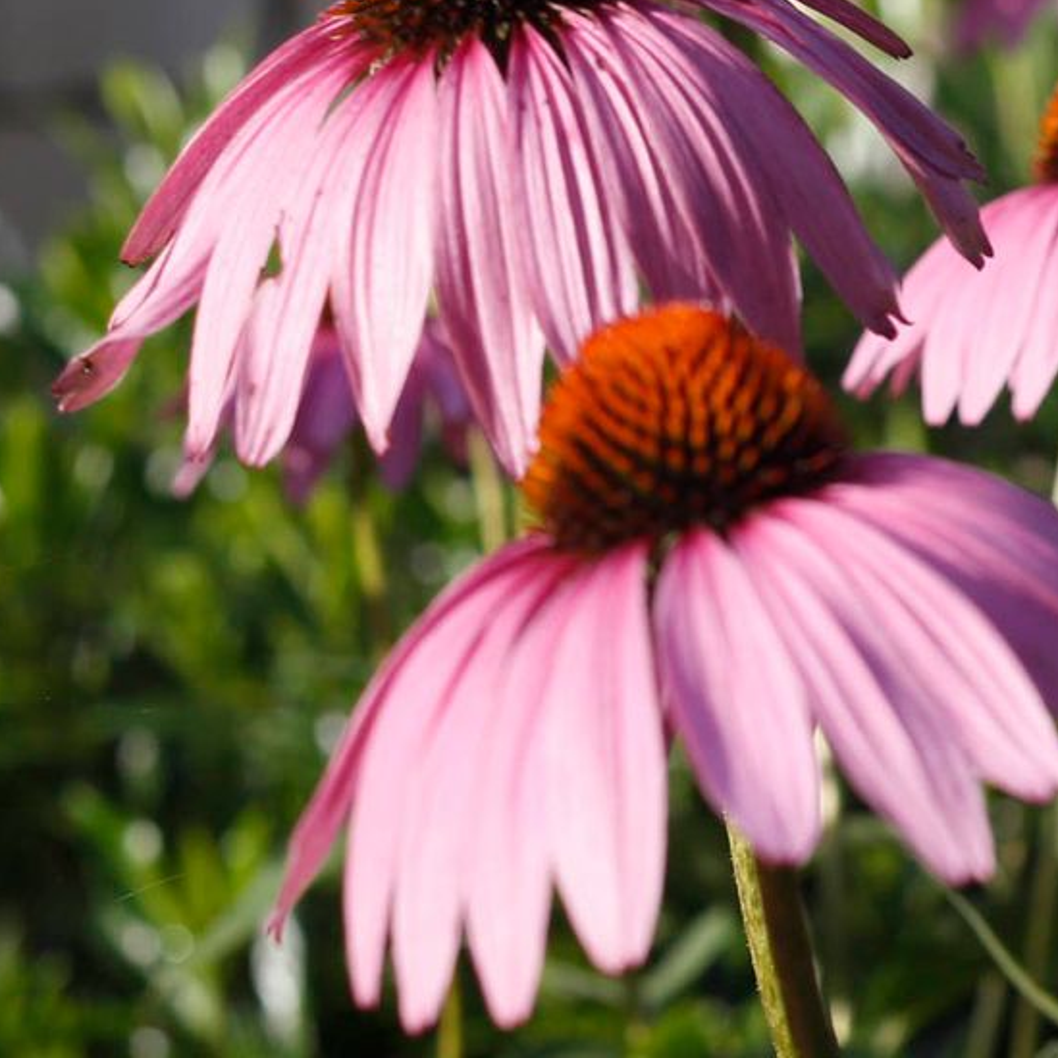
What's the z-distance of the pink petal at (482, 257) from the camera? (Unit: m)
0.348 m, roughly.

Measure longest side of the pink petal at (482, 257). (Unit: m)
Estimated 0.043 m.

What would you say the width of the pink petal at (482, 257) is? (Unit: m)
Somewhere near 0.007 m.

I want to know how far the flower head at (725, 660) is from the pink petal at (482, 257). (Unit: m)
~0.064 m

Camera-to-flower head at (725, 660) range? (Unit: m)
0.300 m from the camera.

